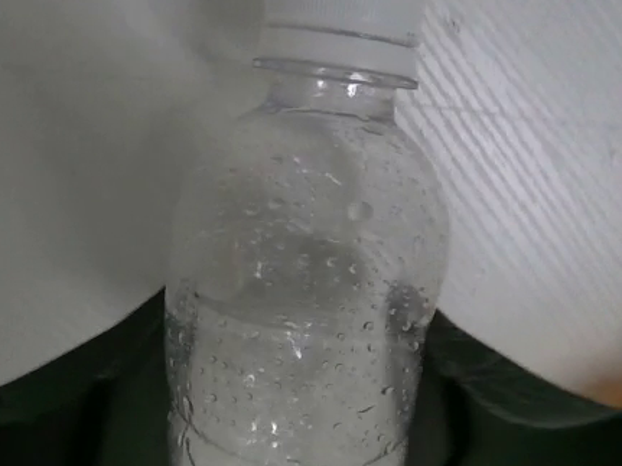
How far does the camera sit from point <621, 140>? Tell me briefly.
The range from the camera to point <621, 140> is 161 millimeters.
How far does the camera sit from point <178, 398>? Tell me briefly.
The range from the camera to point <178, 398> is 119 millimeters.
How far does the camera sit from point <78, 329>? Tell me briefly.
The range from the camera to point <78, 329> is 152 millimeters.
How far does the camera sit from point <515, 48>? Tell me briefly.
The range from the camera to point <515, 48> is 148 millimeters.
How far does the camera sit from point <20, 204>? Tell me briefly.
The range from the camera to point <20, 204> is 140 millimeters.
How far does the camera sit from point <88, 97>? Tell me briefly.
The range from the camera to point <88, 97> is 135 millimeters.
